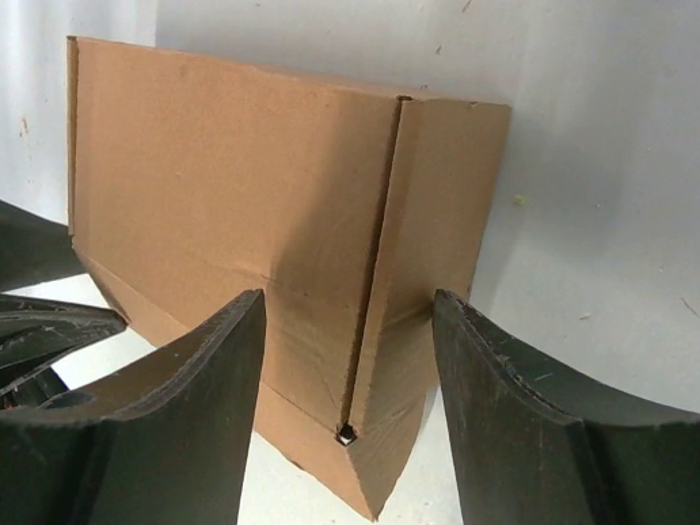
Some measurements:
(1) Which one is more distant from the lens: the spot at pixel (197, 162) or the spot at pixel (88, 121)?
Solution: spot at pixel (88, 121)
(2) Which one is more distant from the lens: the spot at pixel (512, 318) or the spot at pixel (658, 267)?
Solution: spot at pixel (512, 318)
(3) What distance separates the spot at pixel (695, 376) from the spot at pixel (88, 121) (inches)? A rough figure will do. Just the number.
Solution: 9
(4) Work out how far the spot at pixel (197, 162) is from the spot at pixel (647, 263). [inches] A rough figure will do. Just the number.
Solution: 5
